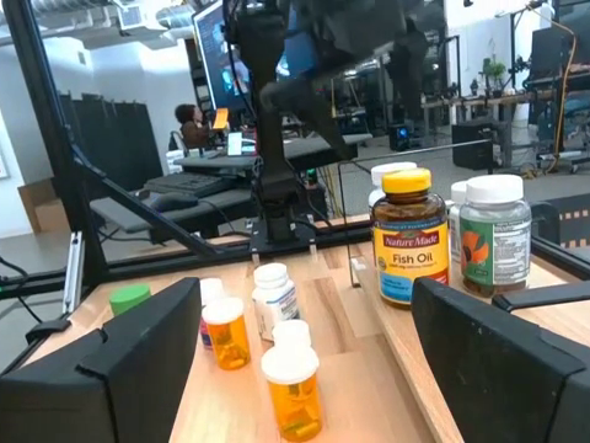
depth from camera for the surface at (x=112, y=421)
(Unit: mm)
Close to 59 mm.

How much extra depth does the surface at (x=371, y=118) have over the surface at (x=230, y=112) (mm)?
3125 mm farther.

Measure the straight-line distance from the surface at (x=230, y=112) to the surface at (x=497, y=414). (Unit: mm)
Somewhere around 1384 mm.

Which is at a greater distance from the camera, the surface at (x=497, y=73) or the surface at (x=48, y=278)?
It would be the surface at (x=497, y=73).

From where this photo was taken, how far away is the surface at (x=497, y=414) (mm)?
It's roughly 75 mm from the lens.

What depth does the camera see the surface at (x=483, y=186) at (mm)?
Around 393 mm.

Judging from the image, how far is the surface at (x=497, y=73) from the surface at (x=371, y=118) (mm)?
approx 1282 mm

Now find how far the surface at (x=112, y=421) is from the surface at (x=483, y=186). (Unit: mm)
My estimate is 400 mm.

